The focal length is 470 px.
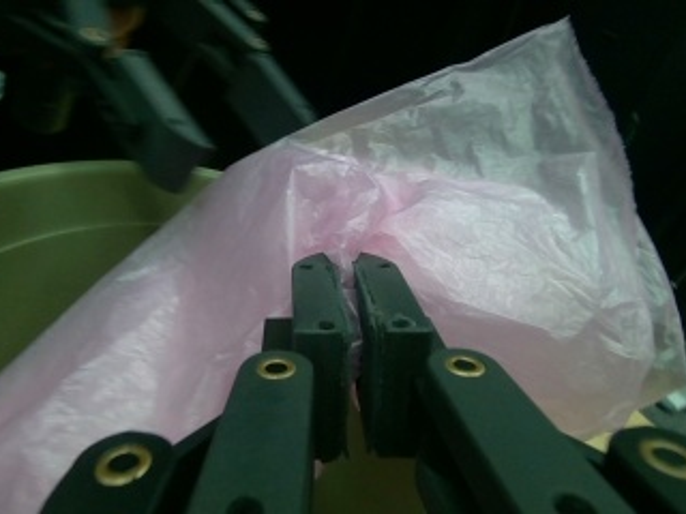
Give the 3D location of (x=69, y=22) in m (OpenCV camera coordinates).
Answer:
(-0.080, -0.069, 0.129)

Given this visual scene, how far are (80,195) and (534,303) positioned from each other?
18.1 centimetres

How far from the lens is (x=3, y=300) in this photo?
181 mm

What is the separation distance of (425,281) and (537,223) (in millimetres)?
54

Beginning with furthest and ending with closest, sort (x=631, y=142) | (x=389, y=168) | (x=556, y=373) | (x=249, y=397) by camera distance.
1. (x=631, y=142)
2. (x=389, y=168)
3. (x=556, y=373)
4. (x=249, y=397)

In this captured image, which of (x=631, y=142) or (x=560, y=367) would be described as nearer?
(x=560, y=367)

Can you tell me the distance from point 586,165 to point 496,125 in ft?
0.11

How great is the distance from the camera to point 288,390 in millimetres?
64

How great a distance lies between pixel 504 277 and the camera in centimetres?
13.7

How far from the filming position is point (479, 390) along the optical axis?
0.221ft

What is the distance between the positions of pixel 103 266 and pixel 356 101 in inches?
59.01

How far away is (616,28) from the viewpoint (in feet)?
4.38

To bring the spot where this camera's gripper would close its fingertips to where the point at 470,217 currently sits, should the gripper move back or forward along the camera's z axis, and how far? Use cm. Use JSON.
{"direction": "forward", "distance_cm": 4.1}

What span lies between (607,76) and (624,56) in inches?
2.30

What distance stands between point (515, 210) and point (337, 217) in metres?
0.06

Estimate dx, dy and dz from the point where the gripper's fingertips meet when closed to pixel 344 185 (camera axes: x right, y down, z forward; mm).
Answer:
(1, -30, 39)

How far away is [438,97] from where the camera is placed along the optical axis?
0.17 m

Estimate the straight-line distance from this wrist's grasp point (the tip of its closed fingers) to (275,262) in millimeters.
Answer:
24

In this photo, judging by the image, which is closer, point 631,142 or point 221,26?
point 221,26

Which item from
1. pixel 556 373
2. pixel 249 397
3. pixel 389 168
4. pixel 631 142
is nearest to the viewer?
pixel 249 397

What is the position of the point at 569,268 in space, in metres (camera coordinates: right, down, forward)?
(0.068, 0.004, 0.146)

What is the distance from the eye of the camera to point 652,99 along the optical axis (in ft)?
4.62

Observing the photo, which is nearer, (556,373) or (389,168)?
(556,373)

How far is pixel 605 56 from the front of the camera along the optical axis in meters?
1.37

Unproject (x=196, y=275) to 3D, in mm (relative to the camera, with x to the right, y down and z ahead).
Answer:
(-48, 6, 147)

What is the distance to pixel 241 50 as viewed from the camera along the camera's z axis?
0.589 ft

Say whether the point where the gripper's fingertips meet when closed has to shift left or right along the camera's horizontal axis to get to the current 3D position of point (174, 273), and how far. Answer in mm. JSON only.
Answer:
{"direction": "left", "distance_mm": 54}
